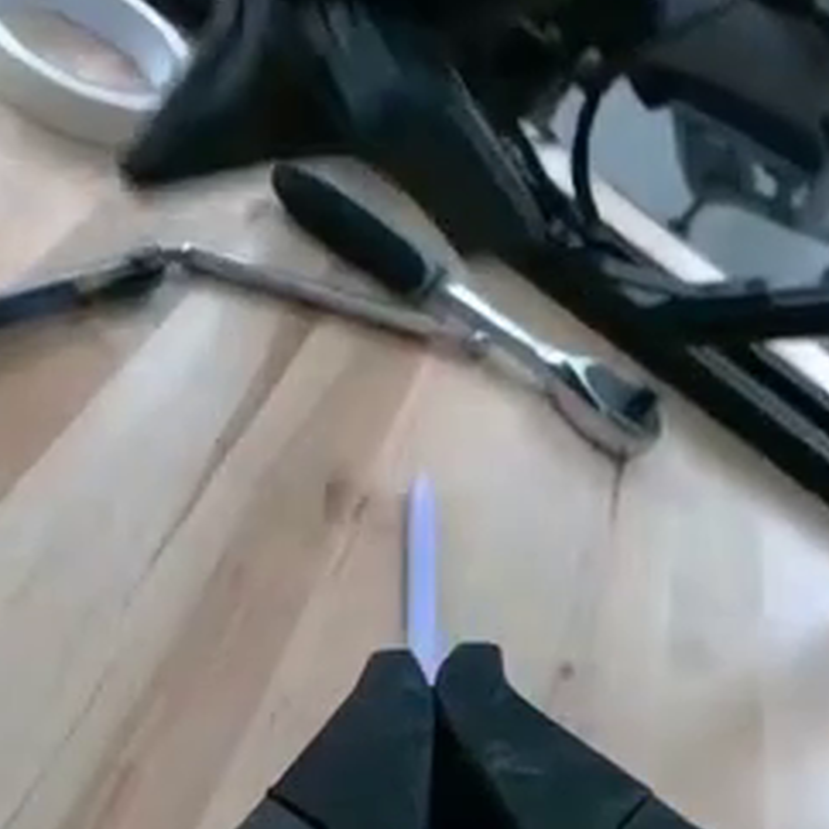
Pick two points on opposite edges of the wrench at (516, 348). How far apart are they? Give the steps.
Real size ≈ 19.1 cm
Endpoints: (275, 194), (656, 438)
Apparent size = √((656 - 275)² + (438 - 194)²) = 452 px
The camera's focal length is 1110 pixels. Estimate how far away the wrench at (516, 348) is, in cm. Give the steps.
Distance from the camera = focal length × real size / apparent size = 1110 × 19.1 / 452 = 46.9 cm
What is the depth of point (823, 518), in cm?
55.4
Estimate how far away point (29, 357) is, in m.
0.34
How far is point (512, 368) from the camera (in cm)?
48.1
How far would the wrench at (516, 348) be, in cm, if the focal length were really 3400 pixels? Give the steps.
Distance from the camera = focal length × real size / apparent size = 3400 × 19.1 / 452 = 143.7 cm
